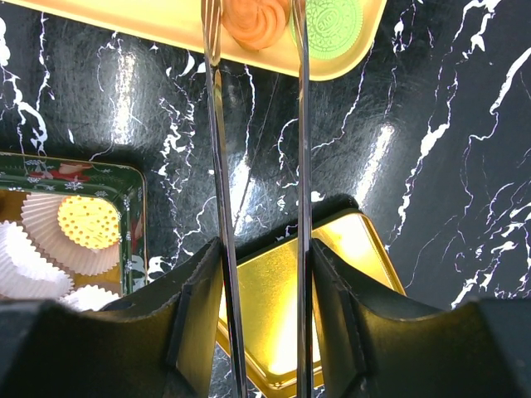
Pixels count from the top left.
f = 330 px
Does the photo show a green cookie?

Yes.

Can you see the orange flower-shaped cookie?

Yes.

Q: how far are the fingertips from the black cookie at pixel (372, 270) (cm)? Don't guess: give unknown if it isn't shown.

unknown

